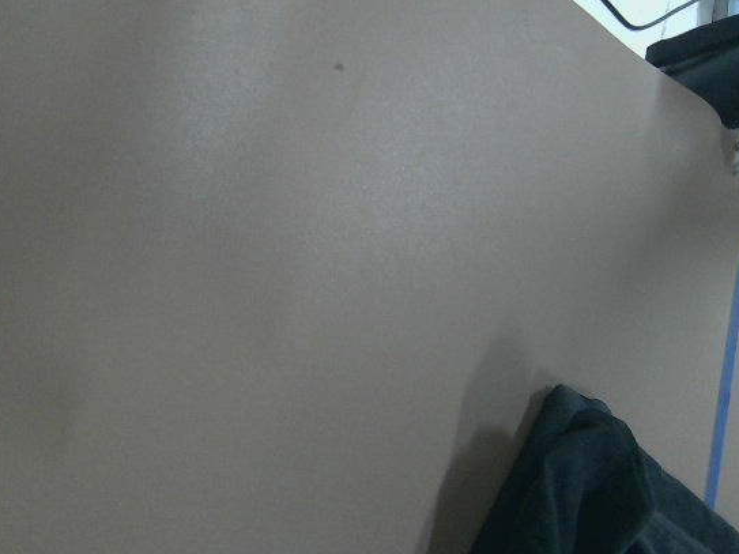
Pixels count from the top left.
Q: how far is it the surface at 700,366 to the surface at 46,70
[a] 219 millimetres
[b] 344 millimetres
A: b
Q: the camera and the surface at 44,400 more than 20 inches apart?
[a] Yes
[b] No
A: b
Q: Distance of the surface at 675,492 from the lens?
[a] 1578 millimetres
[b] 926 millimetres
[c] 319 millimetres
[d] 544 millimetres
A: c
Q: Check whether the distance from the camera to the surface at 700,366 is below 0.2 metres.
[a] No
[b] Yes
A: a
